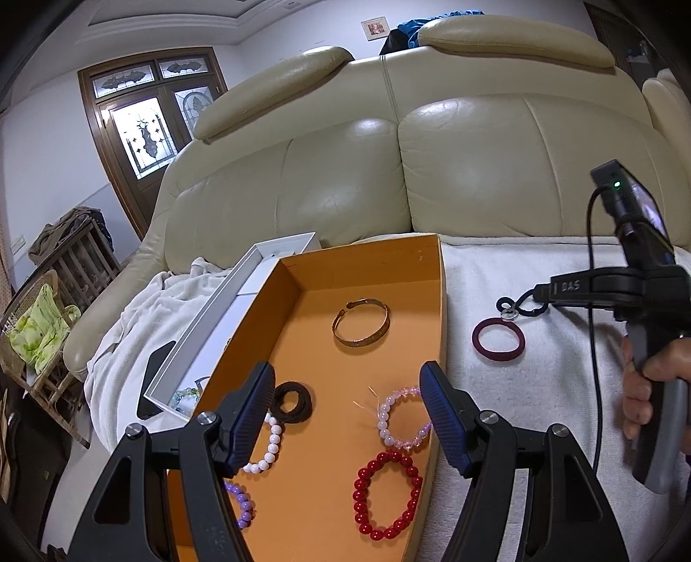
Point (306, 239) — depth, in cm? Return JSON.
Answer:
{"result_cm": 43.0}
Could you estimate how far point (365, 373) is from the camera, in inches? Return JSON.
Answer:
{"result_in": 9.2}
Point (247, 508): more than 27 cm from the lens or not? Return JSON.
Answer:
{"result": false}
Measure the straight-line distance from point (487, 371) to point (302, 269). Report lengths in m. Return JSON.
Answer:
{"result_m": 0.242}
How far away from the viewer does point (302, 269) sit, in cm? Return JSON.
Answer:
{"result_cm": 33.2}
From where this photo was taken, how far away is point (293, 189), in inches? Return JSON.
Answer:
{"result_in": 18.4}
